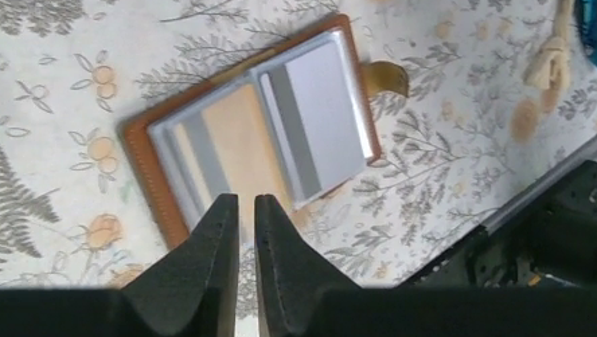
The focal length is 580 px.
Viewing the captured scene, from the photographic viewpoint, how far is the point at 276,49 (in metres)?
0.335

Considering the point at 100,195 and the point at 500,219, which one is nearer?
the point at 100,195

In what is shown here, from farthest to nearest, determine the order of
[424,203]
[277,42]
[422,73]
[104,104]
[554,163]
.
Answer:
[554,163] → [424,203] → [422,73] → [277,42] → [104,104]

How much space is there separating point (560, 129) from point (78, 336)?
1.900ft

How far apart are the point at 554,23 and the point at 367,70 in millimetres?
228

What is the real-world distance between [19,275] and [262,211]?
0.658ft

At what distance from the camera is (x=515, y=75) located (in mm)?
490

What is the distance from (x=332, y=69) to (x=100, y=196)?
15.5 centimetres

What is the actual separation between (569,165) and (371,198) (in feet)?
0.878

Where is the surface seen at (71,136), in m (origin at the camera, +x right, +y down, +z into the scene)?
(-0.110, -0.016, 0.273)

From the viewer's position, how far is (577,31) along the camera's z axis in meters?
0.537

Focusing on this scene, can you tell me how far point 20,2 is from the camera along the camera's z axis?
0.801ft

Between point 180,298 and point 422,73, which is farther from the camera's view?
point 422,73

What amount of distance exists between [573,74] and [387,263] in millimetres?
268

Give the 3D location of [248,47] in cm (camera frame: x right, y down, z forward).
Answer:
(-2.9, -6.9, 32.3)

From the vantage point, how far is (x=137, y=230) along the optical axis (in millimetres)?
307

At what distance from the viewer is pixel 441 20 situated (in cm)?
41.9

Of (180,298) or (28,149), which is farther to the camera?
(28,149)

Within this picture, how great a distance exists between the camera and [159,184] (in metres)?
0.304

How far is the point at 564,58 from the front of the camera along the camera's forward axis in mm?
504

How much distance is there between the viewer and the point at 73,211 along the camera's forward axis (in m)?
0.282

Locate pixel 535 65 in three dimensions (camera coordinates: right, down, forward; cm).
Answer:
(20.1, -8.9, 50.2)

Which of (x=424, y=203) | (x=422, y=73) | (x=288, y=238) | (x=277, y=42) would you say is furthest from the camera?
(x=424, y=203)
